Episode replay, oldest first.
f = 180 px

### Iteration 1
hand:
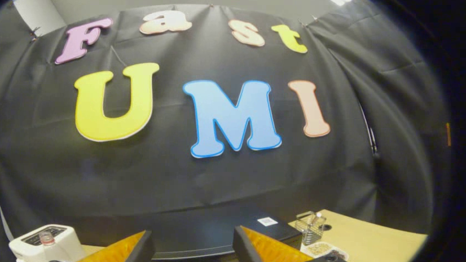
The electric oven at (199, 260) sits 189 millimetres from the camera.
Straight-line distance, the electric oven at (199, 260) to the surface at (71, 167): 561 millimetres.
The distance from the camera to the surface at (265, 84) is 770 millimetres.
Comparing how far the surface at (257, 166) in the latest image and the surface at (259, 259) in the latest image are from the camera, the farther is the surface at (257, 166) in the latest image.

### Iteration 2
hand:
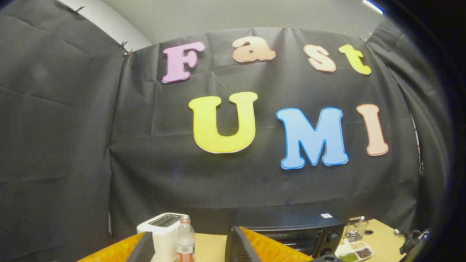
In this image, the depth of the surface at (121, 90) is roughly 1009 millimetres.
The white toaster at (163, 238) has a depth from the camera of 426 millimetres.
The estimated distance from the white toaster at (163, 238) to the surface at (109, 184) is 584 millimetres.

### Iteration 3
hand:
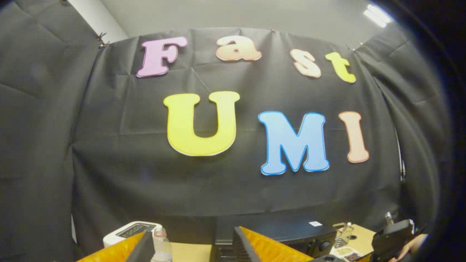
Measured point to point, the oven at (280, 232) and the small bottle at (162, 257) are 328 millimetres apart.
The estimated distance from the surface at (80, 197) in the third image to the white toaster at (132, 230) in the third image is 471 millimetres.

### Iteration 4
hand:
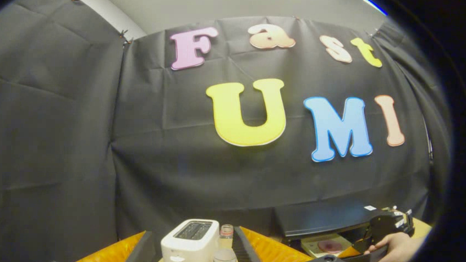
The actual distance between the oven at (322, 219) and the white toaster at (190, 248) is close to 378 millimetres.
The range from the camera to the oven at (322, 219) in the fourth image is 402 millimetres.
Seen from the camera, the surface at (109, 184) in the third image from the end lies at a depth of 759 millimetres.

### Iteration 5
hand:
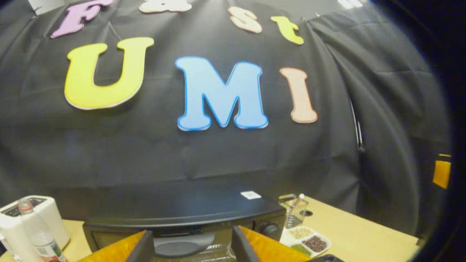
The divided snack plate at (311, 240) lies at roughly 376 millimetres from the camera.
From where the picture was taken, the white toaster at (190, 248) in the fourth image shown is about 330 millimetres away.
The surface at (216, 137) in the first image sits 622 millimetres from the camera.
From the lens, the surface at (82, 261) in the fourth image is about 45 millimetres away.
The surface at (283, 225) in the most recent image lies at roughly 279 millimetres from the camera.
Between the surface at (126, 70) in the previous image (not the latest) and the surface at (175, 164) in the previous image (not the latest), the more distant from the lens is the surface at (126, 70) in the previous image (not the latest).
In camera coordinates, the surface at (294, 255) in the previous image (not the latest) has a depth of 84 millimetres.
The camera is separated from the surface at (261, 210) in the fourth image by 672 millimetres.
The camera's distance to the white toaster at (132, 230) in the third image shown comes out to 407 millimetres.
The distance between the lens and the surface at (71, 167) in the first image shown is 402 millimetres.
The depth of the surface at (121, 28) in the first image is 636 millimetres.
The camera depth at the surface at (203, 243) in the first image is 235 millimetres.
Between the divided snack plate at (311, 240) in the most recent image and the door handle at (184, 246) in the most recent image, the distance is 392 millimetres.
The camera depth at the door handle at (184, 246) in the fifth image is 189 millimetres.
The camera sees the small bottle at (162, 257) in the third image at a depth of 316 millimetres.
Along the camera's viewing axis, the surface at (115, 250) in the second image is 73 millimetres out.
